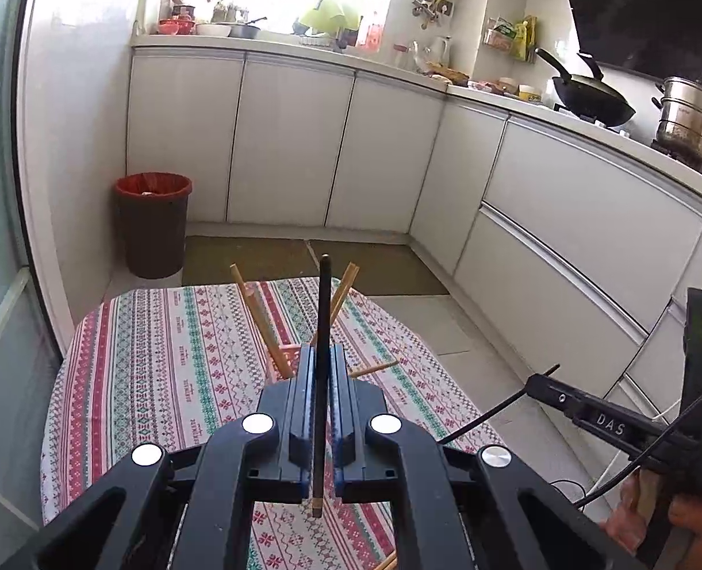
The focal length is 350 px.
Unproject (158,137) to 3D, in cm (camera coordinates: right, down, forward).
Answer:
(-66.4, -51.0, 102.0)

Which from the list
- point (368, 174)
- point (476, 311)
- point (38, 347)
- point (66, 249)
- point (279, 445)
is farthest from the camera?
point (368, 174)

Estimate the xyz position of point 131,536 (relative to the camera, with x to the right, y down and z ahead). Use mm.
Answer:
(-35, 43, 39)

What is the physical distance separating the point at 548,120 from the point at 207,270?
1.189 metres

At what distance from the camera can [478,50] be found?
1.390m

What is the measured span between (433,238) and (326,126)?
621mm

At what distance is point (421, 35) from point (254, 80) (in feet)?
3.610

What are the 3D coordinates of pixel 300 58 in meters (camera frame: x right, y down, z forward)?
(-0.162, -0.778, 1.032)

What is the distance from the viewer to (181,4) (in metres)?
1.114

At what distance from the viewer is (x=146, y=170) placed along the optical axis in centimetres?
107.0

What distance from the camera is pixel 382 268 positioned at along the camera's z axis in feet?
4.698

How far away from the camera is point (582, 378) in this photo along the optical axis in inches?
30.29

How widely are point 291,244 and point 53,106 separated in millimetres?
1068

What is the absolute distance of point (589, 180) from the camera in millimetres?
738

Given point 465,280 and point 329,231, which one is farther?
point 329,231

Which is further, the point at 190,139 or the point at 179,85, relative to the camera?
the point at 190,139

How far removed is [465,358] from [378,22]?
5.486ft

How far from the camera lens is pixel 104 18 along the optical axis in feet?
1.655

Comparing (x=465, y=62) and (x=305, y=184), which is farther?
(x=465, y=62)

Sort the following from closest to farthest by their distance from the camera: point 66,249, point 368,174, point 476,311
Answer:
1. point 66,249
2. point 476,311
3. point 368,174

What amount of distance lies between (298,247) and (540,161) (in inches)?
37.82

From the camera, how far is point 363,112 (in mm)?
1219

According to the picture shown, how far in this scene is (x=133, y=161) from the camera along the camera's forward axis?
3.395 feet
